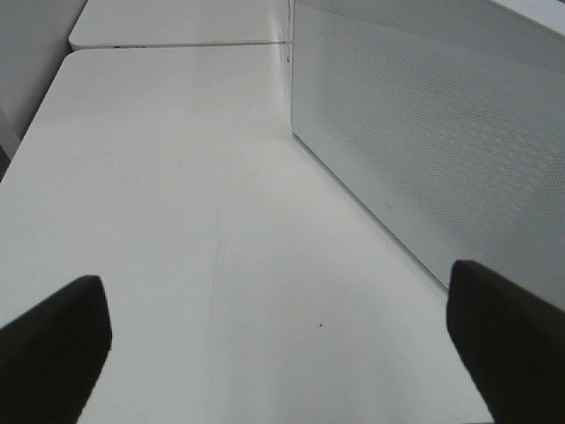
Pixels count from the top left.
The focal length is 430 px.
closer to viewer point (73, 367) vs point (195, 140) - point (73, 367)
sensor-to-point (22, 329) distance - 4 inches
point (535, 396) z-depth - 3 inches
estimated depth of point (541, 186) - 11 inches
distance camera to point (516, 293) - 4 inches
